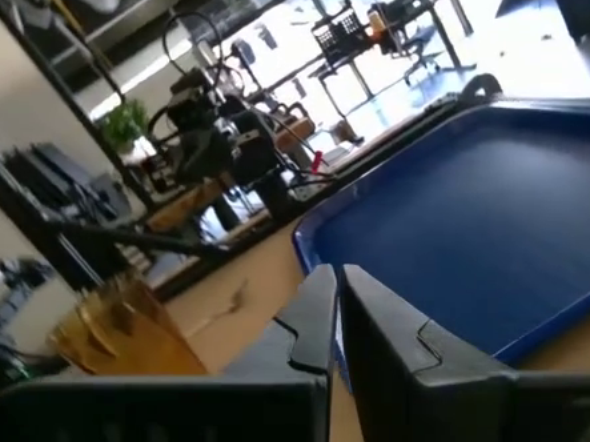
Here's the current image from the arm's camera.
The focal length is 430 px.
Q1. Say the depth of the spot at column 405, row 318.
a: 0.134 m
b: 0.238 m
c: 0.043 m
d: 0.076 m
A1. d

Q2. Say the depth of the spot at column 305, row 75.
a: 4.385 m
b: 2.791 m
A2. a

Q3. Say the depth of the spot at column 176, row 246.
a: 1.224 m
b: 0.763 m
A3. b

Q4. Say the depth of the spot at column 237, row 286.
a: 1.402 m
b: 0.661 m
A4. b

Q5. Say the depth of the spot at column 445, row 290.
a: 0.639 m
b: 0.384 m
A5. b

